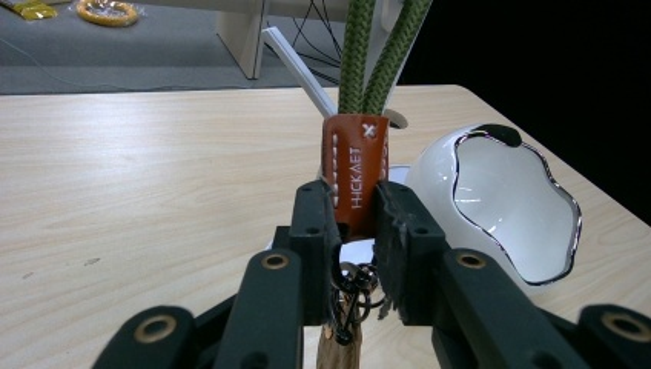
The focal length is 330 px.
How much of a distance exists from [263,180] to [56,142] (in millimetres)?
176

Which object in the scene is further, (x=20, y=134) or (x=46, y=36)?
(x=46, y=36)

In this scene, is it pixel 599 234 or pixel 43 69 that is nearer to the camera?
pixel 599 234

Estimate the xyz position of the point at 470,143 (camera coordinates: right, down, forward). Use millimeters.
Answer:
(109, -31, 251)

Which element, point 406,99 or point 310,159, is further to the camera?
point 406,99

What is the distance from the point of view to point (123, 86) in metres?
1.401

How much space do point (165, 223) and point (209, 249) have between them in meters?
0.041

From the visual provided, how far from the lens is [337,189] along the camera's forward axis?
10.9cm

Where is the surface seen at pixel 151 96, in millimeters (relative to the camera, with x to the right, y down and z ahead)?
(-189, -96, 360)

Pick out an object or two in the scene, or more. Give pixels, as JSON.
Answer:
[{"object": "green rope-loop keychain", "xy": [353, 174]}]

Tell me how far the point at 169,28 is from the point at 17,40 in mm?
689

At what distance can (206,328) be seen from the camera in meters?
0.065

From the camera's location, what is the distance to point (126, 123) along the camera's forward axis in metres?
0.319

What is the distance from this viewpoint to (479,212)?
308mm

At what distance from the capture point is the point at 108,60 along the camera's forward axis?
1.508m

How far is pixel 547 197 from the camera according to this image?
274mm

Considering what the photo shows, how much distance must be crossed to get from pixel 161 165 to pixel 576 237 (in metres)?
0.342

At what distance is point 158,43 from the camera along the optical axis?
5.693ft
